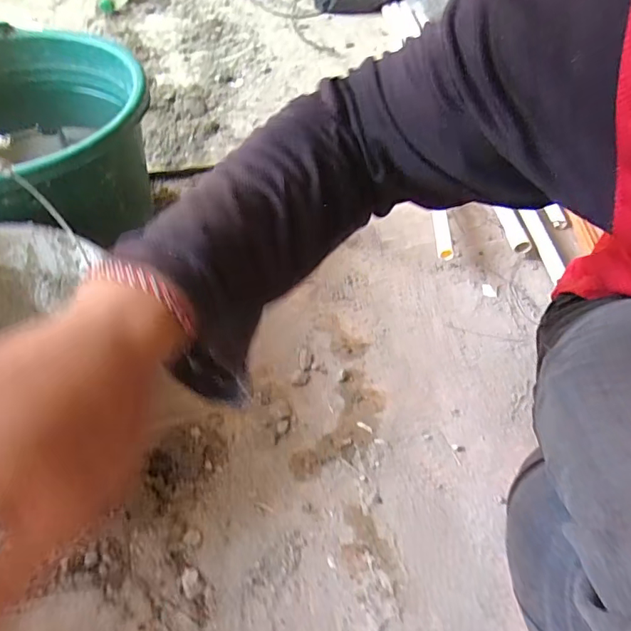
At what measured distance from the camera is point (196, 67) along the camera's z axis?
0.959 meters

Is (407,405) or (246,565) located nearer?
(246,565)

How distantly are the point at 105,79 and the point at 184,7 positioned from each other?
0.671 metres

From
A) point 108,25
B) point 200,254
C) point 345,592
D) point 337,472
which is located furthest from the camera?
point 108,25

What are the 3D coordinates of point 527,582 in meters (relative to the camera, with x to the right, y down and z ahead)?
(0.091, 0.114, 0.213)

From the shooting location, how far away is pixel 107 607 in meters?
0.434

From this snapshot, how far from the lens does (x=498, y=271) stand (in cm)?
67.7

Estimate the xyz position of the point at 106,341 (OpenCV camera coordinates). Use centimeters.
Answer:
(-7.7, 0.9, 18.4)

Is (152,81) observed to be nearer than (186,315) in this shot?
No

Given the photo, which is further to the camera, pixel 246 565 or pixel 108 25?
pixel 108 25

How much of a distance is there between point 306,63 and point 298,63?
0.053ft

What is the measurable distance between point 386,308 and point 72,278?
1.183 ft

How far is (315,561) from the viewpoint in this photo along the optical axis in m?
0.463

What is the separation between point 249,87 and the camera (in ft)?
3.011

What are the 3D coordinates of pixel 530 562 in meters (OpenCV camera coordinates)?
(0.093, 0.107, 0.216)

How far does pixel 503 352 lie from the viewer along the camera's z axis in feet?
1.954

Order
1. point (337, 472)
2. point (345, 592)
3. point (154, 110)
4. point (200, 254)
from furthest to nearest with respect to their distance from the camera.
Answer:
point (154, 110), point (337, 472), point (345, 592), point (200, 254)

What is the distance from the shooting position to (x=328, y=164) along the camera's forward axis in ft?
0.893

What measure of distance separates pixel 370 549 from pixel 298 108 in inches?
15.41

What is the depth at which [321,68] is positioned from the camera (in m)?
0.993

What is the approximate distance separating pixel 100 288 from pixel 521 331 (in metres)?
0.540

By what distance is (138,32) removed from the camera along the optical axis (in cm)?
103.2

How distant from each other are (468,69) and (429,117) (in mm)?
30
